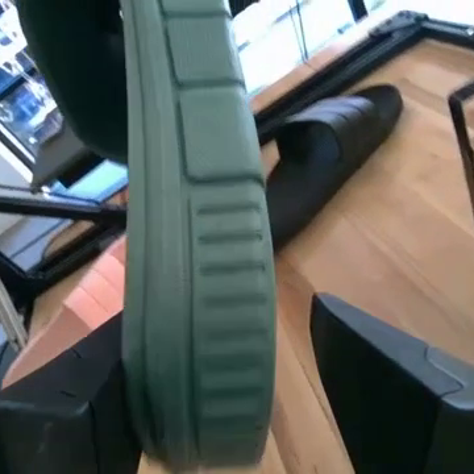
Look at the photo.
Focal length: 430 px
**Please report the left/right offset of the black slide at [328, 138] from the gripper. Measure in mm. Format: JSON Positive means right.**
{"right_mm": 129}

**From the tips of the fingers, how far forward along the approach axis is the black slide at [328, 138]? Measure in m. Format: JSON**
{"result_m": 0.382}

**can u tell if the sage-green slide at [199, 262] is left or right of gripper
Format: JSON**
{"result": "left"}

